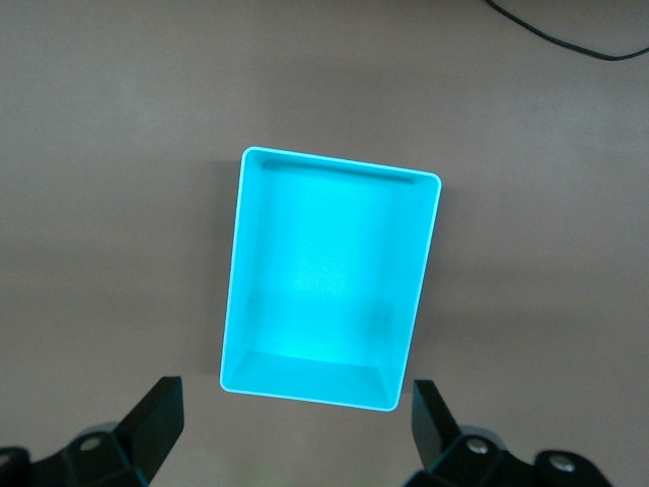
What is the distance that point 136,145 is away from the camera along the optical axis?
55.1cm

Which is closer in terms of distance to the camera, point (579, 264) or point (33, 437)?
point (579, 264)

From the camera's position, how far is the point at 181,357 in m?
0.610

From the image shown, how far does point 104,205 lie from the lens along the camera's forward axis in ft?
1.858

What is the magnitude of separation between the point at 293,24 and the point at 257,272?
346 millimetres

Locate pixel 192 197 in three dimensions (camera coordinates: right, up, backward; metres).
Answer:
(-0.194, 0.069, -0.565)

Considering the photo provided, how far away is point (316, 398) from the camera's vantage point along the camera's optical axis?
511mm

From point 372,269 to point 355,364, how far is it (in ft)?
0.502

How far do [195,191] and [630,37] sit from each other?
2.089 feet

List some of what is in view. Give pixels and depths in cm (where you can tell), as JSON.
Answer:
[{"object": "cable", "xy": [568, 46]}, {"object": "turquoise bin", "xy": [329, 279], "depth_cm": 58.4}]

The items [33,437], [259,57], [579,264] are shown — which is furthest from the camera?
[33,437]

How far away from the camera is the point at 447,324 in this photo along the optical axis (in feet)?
1.974

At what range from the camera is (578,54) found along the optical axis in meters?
0.534

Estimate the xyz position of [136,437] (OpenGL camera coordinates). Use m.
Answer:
(-0.056, -0.056, -0.114)

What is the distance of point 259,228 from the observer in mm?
567

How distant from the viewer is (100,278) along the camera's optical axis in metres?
0.586

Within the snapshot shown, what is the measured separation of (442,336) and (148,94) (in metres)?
0.554

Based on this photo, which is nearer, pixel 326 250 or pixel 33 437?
pixel 326 250
